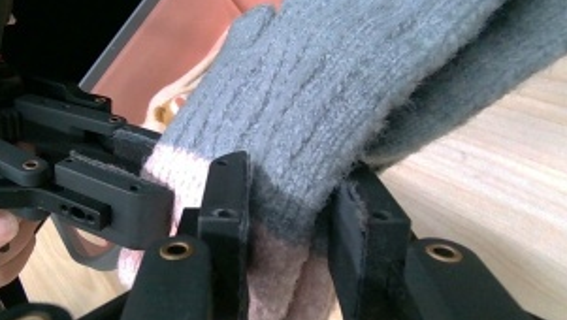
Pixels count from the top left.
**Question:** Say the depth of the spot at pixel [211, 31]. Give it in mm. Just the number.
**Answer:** 424

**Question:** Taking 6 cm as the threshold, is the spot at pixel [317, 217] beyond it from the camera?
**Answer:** Yep.

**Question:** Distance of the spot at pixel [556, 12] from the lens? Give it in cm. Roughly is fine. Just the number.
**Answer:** 9

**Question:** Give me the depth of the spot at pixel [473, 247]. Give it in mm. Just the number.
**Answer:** 227

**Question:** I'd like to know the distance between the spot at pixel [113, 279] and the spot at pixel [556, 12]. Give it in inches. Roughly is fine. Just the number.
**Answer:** 14

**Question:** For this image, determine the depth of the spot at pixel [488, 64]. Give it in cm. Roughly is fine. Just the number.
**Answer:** 9

